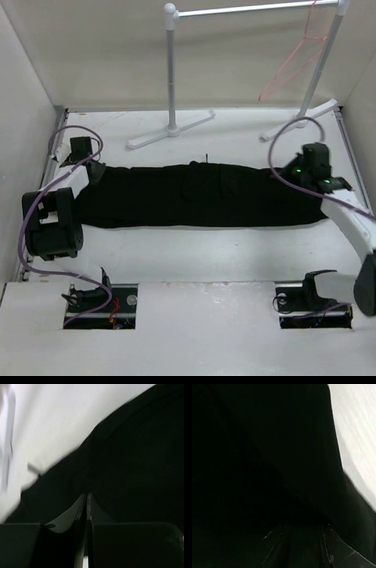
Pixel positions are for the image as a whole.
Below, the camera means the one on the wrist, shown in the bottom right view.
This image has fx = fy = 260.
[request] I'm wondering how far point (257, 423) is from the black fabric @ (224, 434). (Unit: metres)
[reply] It comes to 0.019 metres.
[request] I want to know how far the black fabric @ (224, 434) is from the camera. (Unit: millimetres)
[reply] Estimated at 154 millimetres.
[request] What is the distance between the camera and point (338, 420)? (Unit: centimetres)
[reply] Somewhere near 17.6 centimetres.
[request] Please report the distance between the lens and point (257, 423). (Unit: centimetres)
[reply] I'd estimate 15.7 centimetres.
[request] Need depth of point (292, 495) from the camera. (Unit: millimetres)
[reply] The depth is 168 millimetres.
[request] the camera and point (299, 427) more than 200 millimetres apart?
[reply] no
